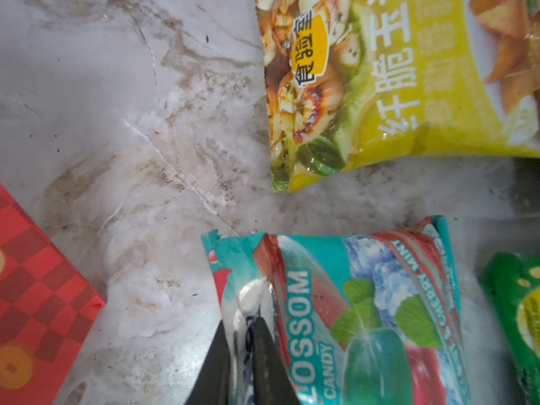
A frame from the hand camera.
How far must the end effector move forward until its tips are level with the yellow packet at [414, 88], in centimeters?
approximately 4.8 centimeters
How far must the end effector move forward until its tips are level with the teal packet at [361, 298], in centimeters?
approximately 0.8 centimeters
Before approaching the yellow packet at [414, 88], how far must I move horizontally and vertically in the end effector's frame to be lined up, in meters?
right by 0.078 meters; up by 0.084 meters
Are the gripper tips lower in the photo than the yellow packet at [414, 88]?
yes
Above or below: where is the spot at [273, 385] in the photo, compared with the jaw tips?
below
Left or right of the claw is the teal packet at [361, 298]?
right
